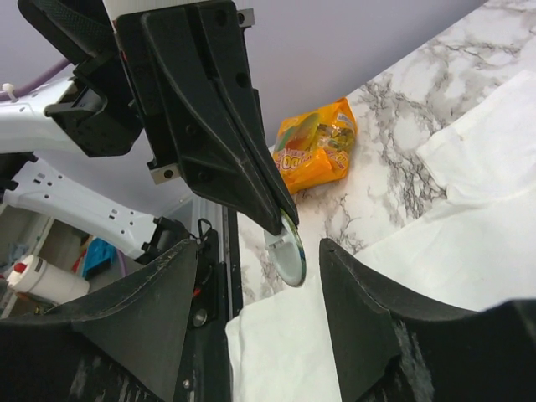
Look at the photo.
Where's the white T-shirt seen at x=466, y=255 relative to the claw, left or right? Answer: right
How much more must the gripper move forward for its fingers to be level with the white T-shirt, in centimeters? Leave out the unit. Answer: 10.8
